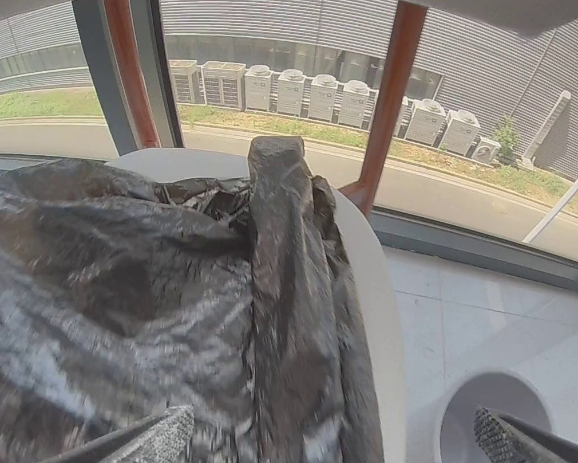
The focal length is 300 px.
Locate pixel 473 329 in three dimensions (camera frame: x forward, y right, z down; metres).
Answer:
(0.648, 0.473, 0.244)

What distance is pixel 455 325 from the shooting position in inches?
25.77

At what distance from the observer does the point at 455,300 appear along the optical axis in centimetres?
70.1

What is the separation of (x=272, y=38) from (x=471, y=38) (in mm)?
389

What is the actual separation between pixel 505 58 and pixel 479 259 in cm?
53.2

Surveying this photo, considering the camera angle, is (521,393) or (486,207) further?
(486,207)

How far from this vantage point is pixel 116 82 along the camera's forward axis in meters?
0.520

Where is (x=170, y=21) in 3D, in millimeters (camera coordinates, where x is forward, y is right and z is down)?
(565, -264, -458)

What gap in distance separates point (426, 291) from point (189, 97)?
2.558 feet

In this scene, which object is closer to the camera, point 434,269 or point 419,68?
point 419,68

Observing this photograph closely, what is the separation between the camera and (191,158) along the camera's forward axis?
0.313 meters

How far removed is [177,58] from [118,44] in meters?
0.393

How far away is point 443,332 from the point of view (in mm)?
643

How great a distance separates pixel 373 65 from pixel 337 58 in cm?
7.4

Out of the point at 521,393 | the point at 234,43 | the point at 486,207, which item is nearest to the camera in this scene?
the point at 521,393

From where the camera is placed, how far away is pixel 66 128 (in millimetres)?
796

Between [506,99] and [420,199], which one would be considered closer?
[506,99]

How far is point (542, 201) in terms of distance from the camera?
647 mm

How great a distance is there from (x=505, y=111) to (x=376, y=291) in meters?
0.591

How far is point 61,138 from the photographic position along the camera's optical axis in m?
0.821

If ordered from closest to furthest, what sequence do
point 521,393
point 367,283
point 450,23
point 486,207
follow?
point 367,283
point 521,393
point 450,23
point 486,207

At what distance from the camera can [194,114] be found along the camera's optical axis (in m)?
0.739

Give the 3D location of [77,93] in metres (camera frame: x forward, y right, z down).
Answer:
(0.695, -0.577, -0.383)
